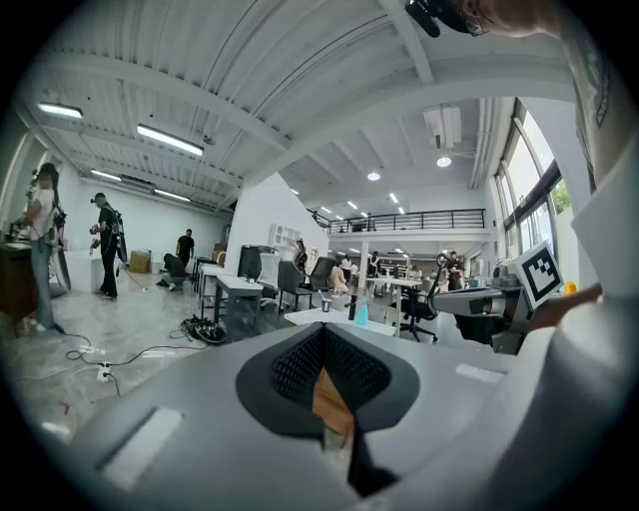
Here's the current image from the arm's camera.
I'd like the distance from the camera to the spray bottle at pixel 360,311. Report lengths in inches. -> around 36.9 inches
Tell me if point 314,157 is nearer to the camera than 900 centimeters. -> yes
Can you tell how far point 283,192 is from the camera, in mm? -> around 4498 millimeters
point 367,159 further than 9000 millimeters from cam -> no
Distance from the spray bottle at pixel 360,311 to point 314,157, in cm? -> around 725.7 centimeters
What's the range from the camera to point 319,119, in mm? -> around 1493 millimeters
